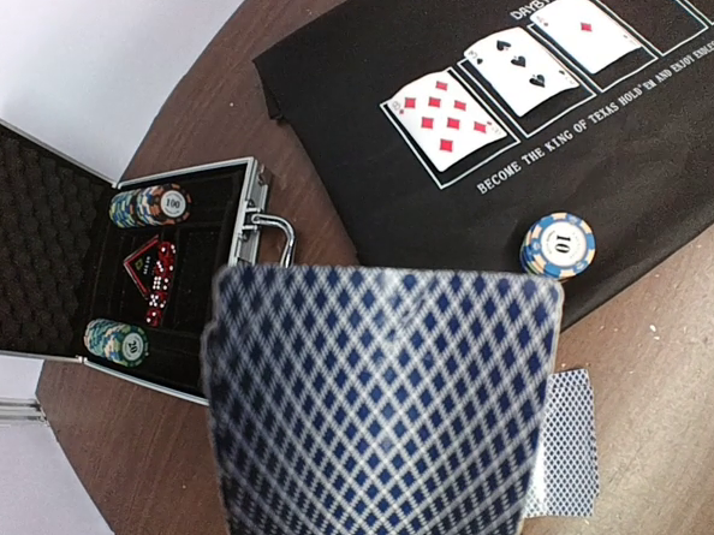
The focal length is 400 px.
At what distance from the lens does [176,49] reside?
44.0 cm

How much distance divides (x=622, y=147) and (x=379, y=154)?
184mm

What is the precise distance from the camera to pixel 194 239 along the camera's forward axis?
36.5 centimetres

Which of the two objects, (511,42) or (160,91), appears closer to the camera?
(511,42)

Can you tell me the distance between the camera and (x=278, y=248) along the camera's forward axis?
331 millimetres

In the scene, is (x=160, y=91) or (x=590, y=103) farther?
(x=160, y=91)

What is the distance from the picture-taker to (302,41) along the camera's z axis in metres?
0.369

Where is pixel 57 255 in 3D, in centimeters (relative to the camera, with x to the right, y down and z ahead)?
(-31.3, -1.4, 34.3)

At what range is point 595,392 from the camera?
0.213 m

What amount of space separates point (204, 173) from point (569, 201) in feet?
1.005

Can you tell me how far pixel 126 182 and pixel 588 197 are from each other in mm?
446

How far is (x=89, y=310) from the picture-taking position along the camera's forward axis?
0.368 meters

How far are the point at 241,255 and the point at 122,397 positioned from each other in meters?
0.227

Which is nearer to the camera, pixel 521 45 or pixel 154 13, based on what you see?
pixel 521 45

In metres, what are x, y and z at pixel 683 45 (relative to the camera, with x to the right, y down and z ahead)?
(0.273, -0.193, 0.228)

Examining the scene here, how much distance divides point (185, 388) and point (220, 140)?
251 millimetres

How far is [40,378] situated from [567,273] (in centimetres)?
66.2

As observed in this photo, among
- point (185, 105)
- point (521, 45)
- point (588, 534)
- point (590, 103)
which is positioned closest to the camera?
point (588, 534)

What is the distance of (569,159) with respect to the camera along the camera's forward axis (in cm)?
25.2

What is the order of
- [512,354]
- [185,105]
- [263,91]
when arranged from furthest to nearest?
1. [185,105]
2. [263,91]
3. [512,354]

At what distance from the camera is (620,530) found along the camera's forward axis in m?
0.181

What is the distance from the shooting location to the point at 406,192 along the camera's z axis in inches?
11.30

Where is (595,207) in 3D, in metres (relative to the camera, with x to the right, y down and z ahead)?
(0.159, -0.041, 0.236)
